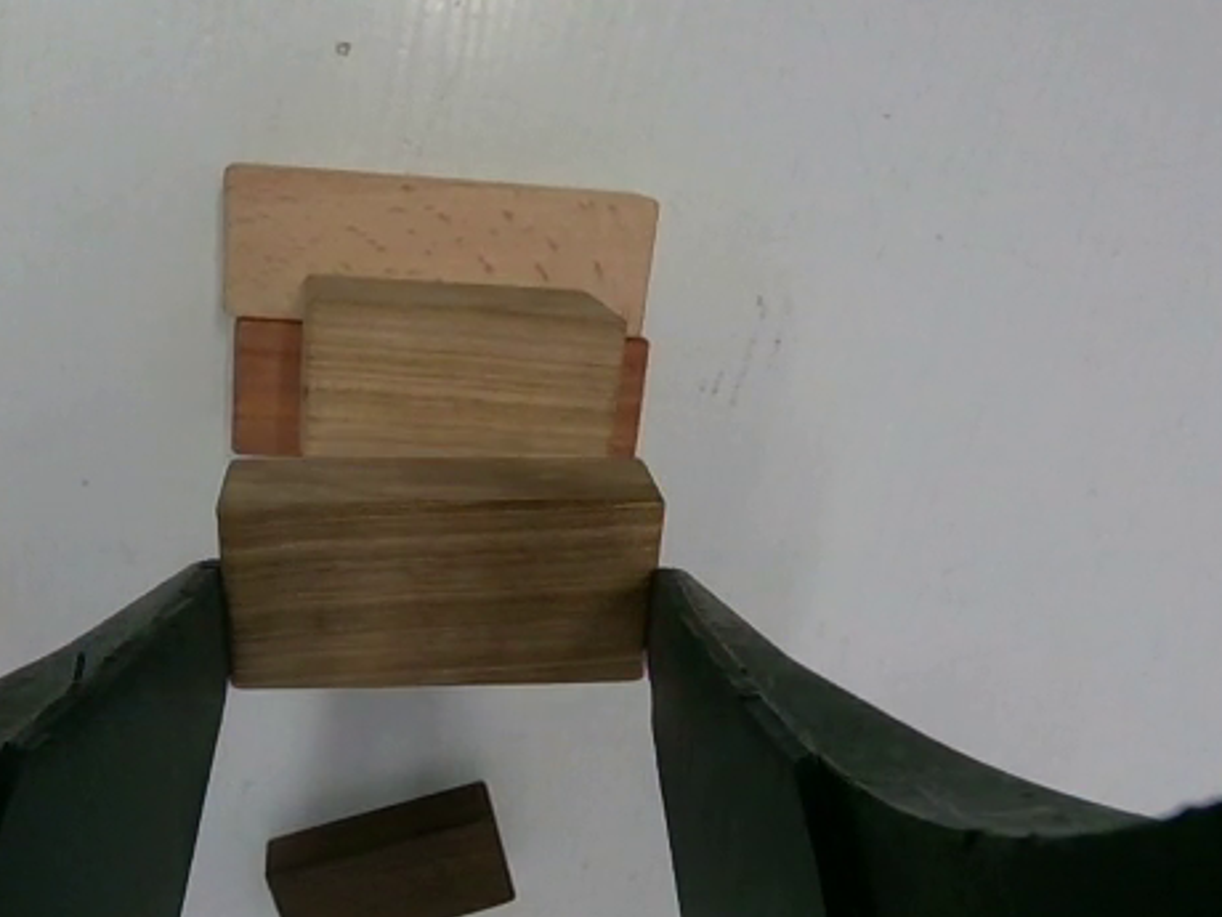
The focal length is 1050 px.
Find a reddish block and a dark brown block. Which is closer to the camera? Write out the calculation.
Reddish block: pixel (253, 386), depth: about 22.0 cm
Dark brown block: pixel (389, 870), depth: about 26.5 cm
Compare the depths: 22.0 < 26.5
Closer: reddish block
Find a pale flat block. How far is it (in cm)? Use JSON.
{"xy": [439, 245], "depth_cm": 21.6}
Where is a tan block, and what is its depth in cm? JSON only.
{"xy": [460, 368], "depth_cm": 19.3}
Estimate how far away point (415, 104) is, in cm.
22.0
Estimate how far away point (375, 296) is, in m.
0.19
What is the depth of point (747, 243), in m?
0.24
